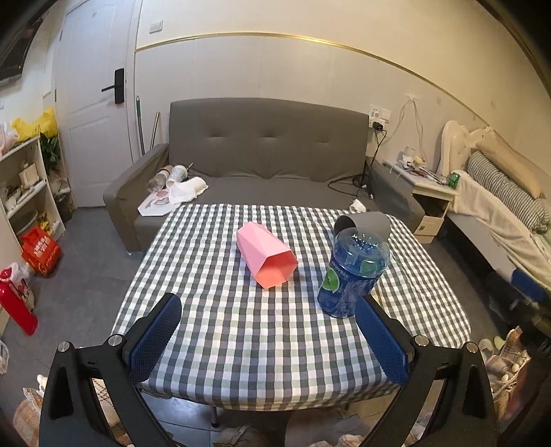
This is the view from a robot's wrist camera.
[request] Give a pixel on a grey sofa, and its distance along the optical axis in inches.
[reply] (262, 162), 42.5 inches
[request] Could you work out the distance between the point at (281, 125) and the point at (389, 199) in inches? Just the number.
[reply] 26.4
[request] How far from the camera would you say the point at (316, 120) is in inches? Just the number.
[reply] 38.6
